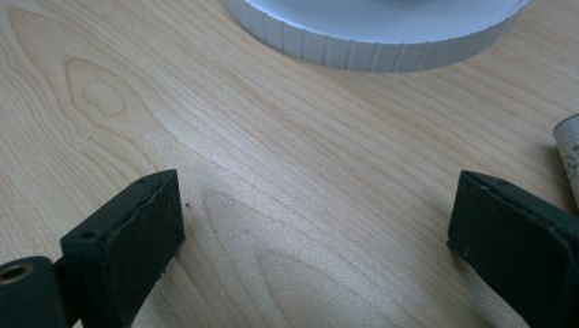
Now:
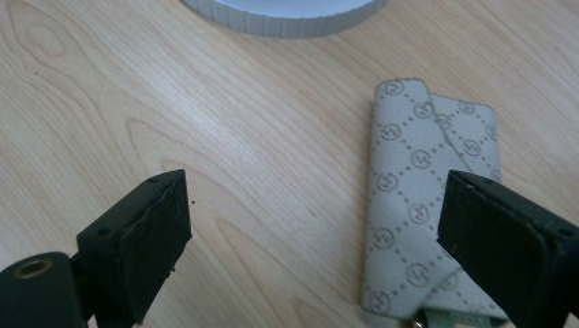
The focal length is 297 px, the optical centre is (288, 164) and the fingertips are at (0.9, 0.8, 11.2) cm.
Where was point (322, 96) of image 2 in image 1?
[469, 142]
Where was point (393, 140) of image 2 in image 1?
out of view
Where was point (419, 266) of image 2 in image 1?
out of view
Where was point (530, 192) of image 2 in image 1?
out of view
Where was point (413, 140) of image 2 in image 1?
out of view
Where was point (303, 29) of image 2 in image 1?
[424, 58]
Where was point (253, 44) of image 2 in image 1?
[357, 82]
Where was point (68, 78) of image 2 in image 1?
[128, 141]
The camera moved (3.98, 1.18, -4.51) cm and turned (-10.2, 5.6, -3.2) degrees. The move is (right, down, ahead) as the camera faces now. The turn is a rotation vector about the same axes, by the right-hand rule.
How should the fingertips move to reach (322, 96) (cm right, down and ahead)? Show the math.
In image 1: (469, 142)
Lens distortion: small
With the camera's turn undone = (469, 142) rotated by (10.2, -5.6, 3.2) degrees = (438, 99)
Parallax in x = 438 - 322 = 116 px
Pixels from centre = 438 - 288 = 150 px
Depth = (focal length * move right - pixels from centre * move ahead) / parallax = (297 * 3.98 - 150 * (-4.51)) / 116 = (1182.06 - (-676.5)) / 116 = 1858.56 / 116 = 16.0 cm
Right of the camera = (x - centre x) * depth / focal length = (322 - 288) * 16.0 / 297 = 1.8 cm
Down from the camera = (y - centre y) * depth / focal length = (96 - 164) * 16.0 / 297 = -3.7 cm
From the fingertips = (right, down, depth) - fingertips = (1.8, -3.7, 16.0) - (0.9, 0.8, 11.2) = (0.9, -4.5, 4.8) cm
Is that point where the fingertips would close? no
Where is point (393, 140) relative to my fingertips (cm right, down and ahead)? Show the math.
In image 1: out of view, so can't triangulate
Estimated depth ~ 13.2 cm
Right of the camera = (x - centre x) * depth / focal length = (393 - 288) * 13.2 / 297 = 4.7 cm
Down from the camera = (y - centre y) * depth / focal length = (140 - 164) * 13.2 / 297 = -1.1 cm
From the fingertips = (right, down, depth) - fingertips = (4.7, -1.1, 13.2) - (0.9, 0.8, 11.2) = (3.8, -1.9, 2.0) cm
Is that point where the fingertips would close? no
